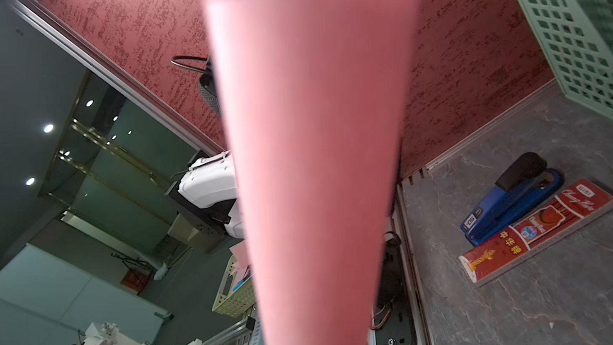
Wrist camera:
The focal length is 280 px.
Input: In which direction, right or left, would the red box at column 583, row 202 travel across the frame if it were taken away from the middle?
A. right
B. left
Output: A
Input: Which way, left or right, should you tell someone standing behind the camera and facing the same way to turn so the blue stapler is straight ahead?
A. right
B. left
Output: A
